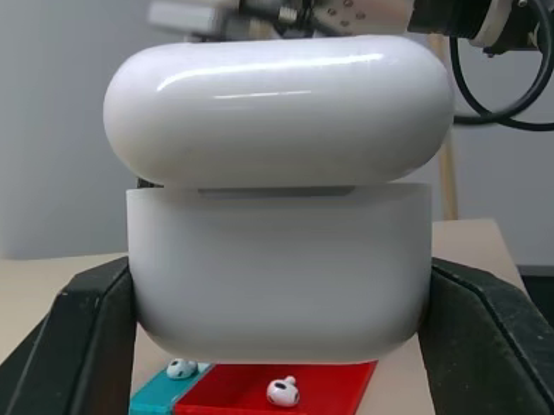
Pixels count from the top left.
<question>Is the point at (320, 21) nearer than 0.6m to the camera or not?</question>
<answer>Yes.</answer>
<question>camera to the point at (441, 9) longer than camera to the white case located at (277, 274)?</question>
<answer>Yes.</answer>
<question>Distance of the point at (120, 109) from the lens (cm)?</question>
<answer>About 7.5cm.</answer>
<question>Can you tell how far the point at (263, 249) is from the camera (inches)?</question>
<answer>About 3.4in.</answer>
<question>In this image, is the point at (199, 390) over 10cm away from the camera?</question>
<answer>Yes.</answer>
